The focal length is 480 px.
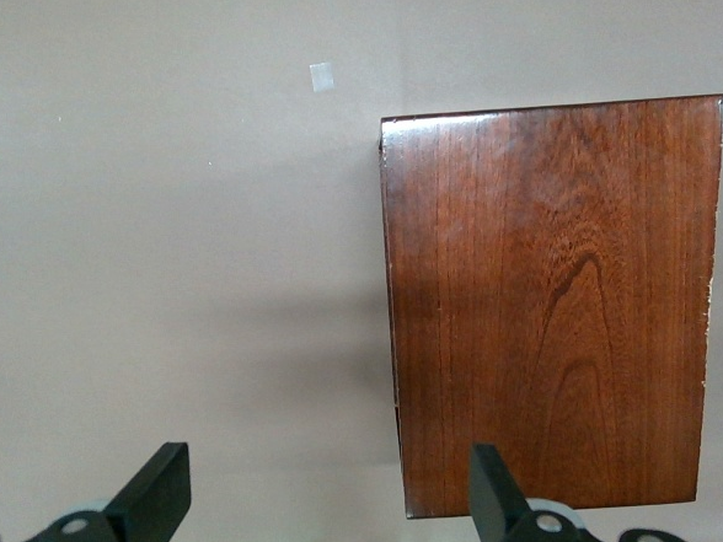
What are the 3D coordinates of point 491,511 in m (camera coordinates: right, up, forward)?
(0.034, -0.062, 0.122)

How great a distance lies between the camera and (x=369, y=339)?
0.607 metres

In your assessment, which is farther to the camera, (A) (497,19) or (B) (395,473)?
(B) (395,473)

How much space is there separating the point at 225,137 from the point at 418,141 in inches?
11.62

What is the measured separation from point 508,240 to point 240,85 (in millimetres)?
367

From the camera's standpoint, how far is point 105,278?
0.596 metres

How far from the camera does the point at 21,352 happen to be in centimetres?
61.5

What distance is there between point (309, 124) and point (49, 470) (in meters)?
0.584

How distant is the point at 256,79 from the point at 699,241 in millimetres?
470

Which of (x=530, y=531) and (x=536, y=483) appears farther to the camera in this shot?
(x=536, y=483)

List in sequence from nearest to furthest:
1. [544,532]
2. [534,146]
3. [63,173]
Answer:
[544,532]
[534,146]
[63,173]

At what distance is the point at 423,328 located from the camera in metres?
0.385

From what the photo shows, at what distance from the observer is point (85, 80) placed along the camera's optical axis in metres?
0.553

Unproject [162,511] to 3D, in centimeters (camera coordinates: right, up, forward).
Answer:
(-5.5, -6.7, 13.1)

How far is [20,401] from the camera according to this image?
62.7 cm

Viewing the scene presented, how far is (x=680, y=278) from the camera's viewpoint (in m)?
0.376

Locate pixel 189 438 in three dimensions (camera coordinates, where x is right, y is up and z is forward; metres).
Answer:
(-0.231, -0.225, 0.635)

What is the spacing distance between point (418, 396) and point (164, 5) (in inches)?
19.98

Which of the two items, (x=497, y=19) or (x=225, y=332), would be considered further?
(x=225, y=332)

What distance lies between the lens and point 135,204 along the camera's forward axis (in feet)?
1.900

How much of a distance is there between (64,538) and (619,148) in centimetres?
39.4

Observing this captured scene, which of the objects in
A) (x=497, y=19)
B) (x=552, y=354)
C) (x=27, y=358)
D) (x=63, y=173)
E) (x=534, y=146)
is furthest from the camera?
(x=27, y=358)

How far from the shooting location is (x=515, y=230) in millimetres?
370
